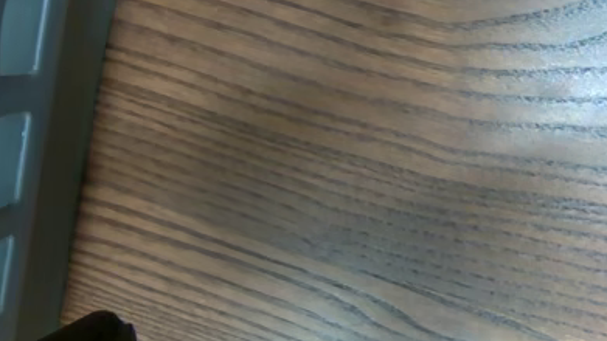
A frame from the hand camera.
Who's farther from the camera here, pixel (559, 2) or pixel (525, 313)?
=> Measured from the camera, the farther of pixel (559, 2) and pixel (525, 313) is pixel (525, 313).
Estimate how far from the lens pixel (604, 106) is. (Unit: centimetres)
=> The camera is separated from pixel (604, 106) by 14.2cm.
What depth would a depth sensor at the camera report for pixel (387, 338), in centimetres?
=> Pixel (387, 338) lies at roughly 17.8cm from the camera.
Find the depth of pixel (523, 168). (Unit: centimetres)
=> Pixel (523, 168) is at a depth of 15.3cm.
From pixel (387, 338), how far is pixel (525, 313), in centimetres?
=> From pixel (387, 338) to pixel (525, 313) it is 4.9cm.
